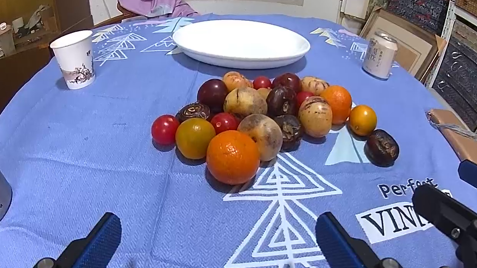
Suppose the robot picks up the paper cup at pixel (73, 59), then the large orange at pixel (233, 157). Which way does its hand move between the picks, right or left? Answer: right
Of the paper cup at pixel (73, 59) and the large orange at pixel (233, 157), is the paper cup at pixel (73, 59) the one that isn't nearer the camera? Answer: yes
If the paper cup at pixel (73, 59) were stacked directly on top of the large orange at pixel (233, 157), which way would the paper cup at pixel (73, 59) have to shift sideways in the image: right or left? Answer: right
